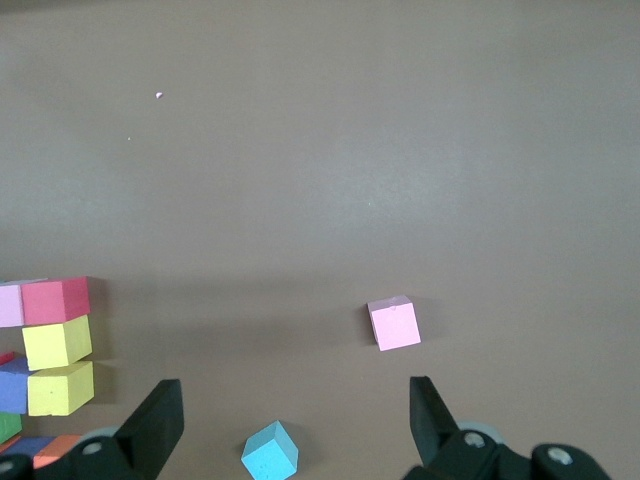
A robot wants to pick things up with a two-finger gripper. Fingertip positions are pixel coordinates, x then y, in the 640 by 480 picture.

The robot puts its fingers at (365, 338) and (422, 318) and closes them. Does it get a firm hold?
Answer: Yes

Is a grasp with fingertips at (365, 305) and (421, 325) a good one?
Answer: Yes

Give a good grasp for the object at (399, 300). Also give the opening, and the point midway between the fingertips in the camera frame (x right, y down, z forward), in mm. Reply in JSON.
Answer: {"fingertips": [[365, 327], [418, 315]], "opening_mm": 80, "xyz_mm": [104, 119, 576]}

